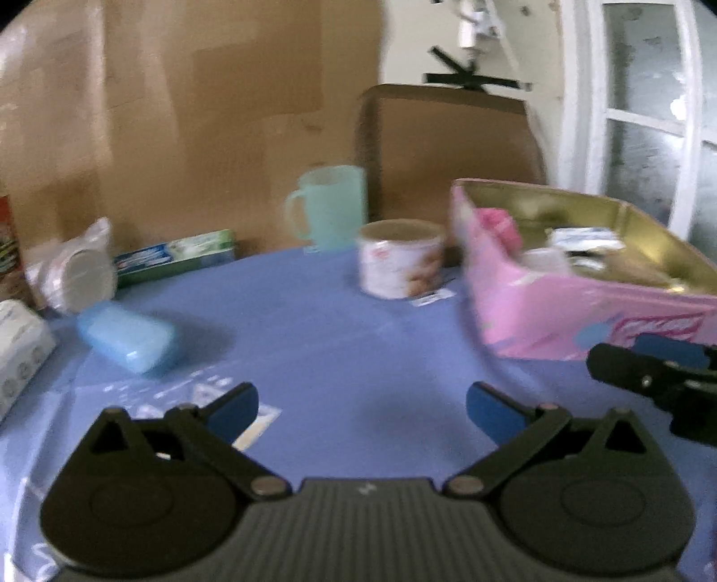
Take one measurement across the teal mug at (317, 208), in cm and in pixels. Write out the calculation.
True span ≈ 10.5 cm
Endpoints: (284, 210), (365, 206)
Span in the image = sqrt((365 - 284)^2 + (210 - 206)^2) = 81 px
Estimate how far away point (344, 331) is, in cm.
26.4
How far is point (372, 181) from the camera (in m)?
0.467
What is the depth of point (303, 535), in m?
0.044
